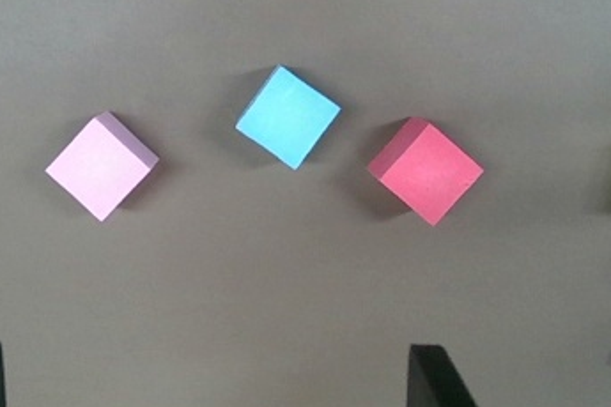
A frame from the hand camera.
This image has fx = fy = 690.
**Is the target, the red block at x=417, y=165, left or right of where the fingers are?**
right

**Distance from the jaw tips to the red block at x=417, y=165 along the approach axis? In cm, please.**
39

